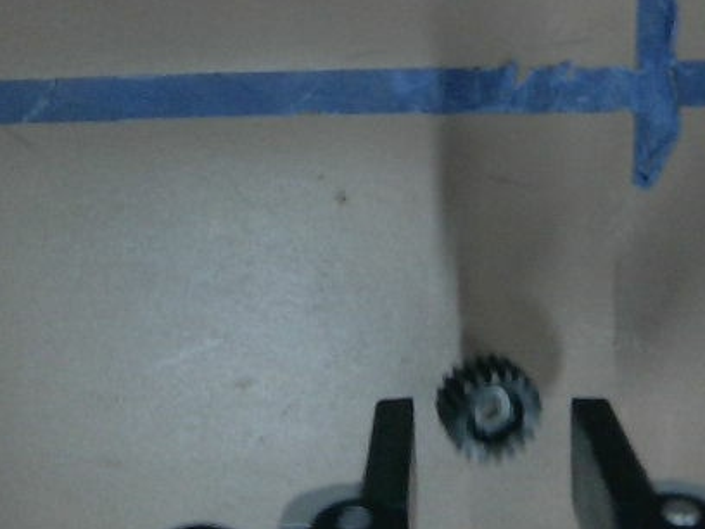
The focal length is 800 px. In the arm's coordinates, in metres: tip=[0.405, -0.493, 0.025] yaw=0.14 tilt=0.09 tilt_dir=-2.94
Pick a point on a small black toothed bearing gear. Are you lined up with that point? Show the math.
Small black toothed bearing gear: at (488, 401)
Spot straight below the gripper: (494, 409)
Error right in the picture ≈ -0.001 m
Error up in the picture ≈ 0.001 m
Picture right, in the arm's axes = (cos(yaw), sin(yaw)) = (cos(0.14), sin(0.14)) = (0.990, 0.140)
Picture up, in the arm's axes = (-sin(yaw), cos(yaw)) = (-0.140, 0.990)
Move = error right × picture right + error up × picture up = -0.001 × (0.990, 0.140) + 0.001 × (-0.140, 0.990) = (-0.001, 0.001) m
Goal = tip + move = (0.405, -0.493) + (-0.001, 0.001) = (0.404, -0.492) m
Length of the move = √((-0.001)² + 0.001²) = 0.001 m
Lined up (within 0.02 m)? 0.001 < 0.02, so yes
